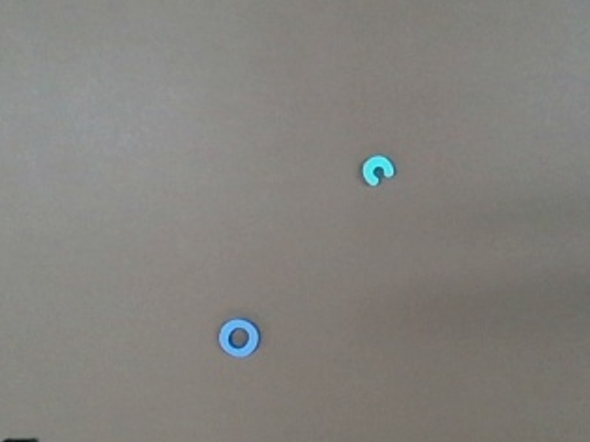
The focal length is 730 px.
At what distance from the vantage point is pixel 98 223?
0.616 metres

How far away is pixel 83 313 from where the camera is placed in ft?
2.043

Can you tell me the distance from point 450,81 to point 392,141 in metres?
0.069

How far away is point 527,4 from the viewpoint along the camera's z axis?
594 millimetres

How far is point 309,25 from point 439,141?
0.144 meters

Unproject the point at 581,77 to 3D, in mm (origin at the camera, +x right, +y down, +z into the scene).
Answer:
(239, -119, 599)

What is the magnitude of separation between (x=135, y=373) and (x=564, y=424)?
372 millimetres

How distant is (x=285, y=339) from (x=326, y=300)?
49 mm

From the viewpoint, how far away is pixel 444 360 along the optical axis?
2.040 ft

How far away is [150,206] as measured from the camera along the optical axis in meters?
0.614

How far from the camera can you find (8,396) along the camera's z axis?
0.630 metres

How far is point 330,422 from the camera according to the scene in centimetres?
62.8

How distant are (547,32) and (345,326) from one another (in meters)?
0.298

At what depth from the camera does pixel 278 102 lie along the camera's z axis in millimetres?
605

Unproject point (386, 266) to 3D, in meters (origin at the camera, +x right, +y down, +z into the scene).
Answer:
(0.078, 0.039, 0.616)

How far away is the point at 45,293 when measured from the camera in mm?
622

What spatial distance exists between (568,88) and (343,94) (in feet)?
0.615

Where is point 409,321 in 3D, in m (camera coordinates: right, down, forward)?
(0.097, 0.085, 0.619)
